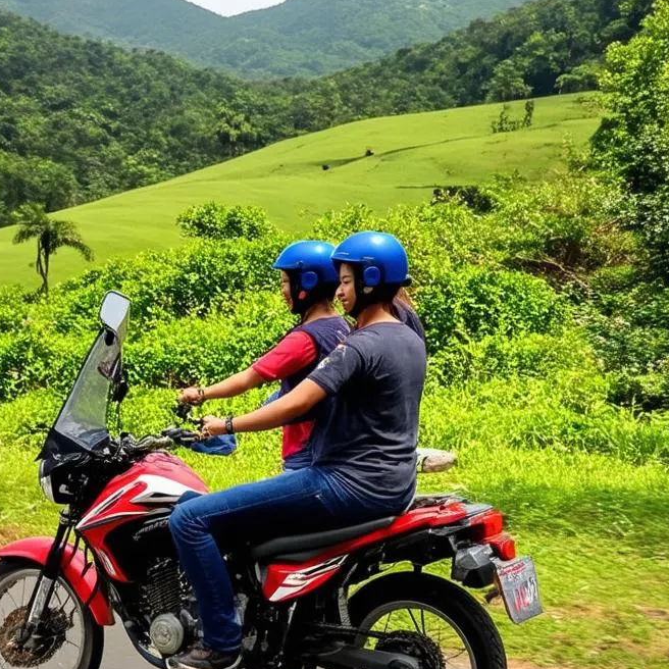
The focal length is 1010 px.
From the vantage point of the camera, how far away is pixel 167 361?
705 inches

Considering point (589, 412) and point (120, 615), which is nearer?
point (120, 615)

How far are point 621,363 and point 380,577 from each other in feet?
40.0

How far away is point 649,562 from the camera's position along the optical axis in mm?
6221

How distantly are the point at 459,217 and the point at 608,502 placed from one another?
21617 millimetres

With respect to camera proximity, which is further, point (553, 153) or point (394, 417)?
point (553, 153)

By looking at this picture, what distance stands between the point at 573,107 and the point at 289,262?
246 ft

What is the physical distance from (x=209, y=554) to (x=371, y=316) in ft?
3.37

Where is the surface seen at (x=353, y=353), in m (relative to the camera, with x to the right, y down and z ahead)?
(0.06, 0.07, 3.44)

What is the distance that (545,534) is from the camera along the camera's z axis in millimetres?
6874

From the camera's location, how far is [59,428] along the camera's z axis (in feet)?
12.7

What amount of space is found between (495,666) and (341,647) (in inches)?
22.6

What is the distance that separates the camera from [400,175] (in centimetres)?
6315

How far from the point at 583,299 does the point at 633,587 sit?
1763cm

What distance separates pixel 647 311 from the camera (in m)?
17.4

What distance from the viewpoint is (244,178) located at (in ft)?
220

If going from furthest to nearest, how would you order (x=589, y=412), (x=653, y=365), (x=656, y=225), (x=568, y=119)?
(x=568, y=119)
(x=656, y=225)
(x=653, y=365)
(x=589, y=412)

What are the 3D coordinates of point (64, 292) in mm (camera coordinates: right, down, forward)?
(-8631, -1346, 32339)

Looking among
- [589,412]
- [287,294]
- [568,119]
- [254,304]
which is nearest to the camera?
[287,294]

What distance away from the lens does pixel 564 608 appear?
5449mm

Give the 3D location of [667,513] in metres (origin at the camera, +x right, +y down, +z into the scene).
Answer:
(2.32, 1.25, 7.01)

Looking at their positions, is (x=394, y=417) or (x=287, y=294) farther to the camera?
(x=287, y=294)

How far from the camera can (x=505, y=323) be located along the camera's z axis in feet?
59.9
